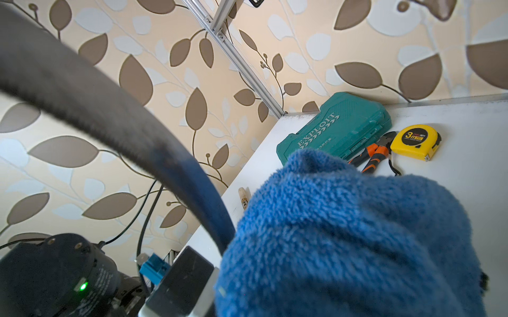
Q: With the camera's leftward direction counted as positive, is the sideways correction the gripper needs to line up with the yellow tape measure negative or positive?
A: negative
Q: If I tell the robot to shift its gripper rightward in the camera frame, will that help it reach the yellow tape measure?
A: yes
